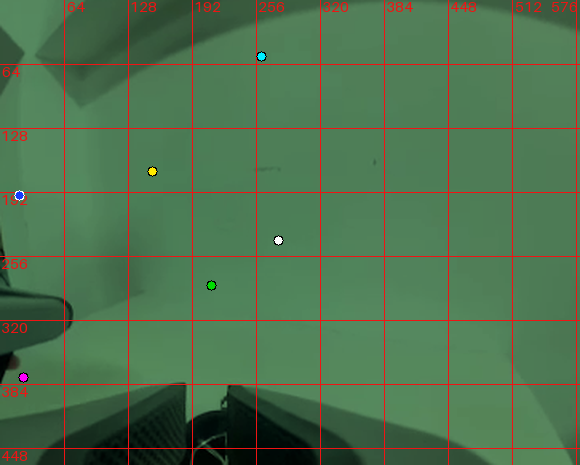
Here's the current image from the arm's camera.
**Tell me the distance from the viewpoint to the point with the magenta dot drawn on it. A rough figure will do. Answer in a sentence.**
From the viewpoint of this photo, the point with the magenta dot drawn on it is 17 cm away.

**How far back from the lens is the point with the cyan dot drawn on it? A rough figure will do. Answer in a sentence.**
The distance between the lens and the point with the cyan dot drawn on it is 41 cm.

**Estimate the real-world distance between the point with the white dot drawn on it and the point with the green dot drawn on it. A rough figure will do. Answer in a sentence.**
The point with the white dot drawn on it and the point with the green dot drawn on it sit about 18 cm from each other.

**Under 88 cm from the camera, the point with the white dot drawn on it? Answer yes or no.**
yes

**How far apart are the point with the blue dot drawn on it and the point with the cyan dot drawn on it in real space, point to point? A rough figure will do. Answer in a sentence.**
As the crow flies, the point with the blue dot drawn on it to the point with the cyan dot drawn on it is 69 cm.

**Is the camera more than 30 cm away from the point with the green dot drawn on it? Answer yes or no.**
yes

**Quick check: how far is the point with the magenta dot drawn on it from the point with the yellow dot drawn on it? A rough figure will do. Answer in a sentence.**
The segment joining the point with the magenta dot drawn on it and the point with the yellow dot drawn on it has a length of 50 cm.

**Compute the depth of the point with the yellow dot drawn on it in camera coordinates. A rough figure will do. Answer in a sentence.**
The distance from the camera to the point with the yellow dot drawn on it is 50 cm.

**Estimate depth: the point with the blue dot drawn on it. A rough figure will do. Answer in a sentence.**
Measured from the camera, the point with the blue dot drawn on it is 40 cm away.

